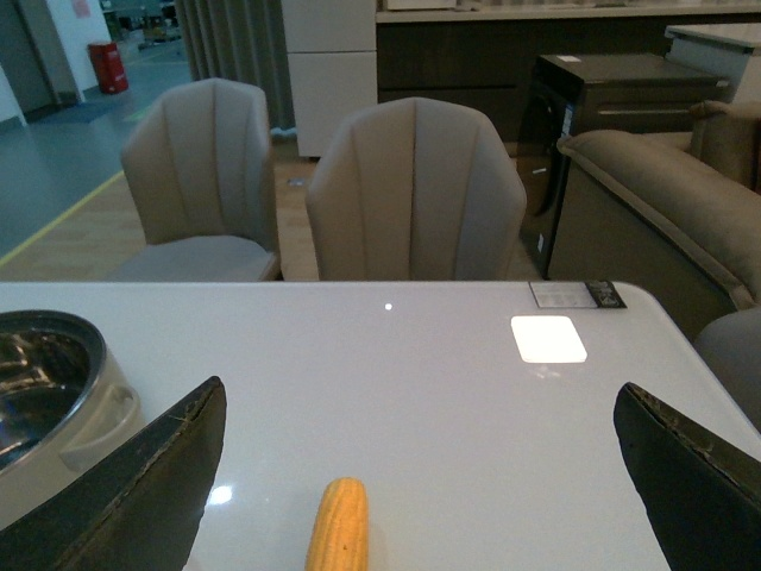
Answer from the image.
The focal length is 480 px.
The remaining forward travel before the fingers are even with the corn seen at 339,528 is fifteen centimetres.
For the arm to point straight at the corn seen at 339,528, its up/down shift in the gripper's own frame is twenty-eight centimetres down.
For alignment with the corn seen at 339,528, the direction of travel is left.
